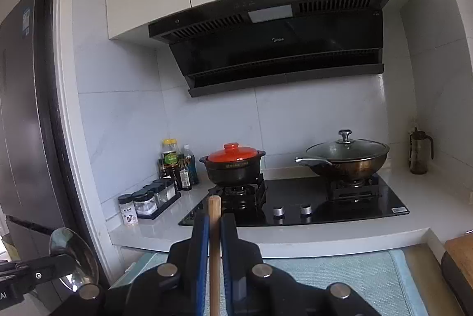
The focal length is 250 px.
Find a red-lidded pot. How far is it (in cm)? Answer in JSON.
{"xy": [234, 166], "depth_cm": 88.7}
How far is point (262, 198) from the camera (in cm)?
94.0
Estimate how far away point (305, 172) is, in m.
1.12
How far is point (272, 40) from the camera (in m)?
0.90
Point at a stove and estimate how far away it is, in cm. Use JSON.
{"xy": [293, 201], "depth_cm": 85.7}
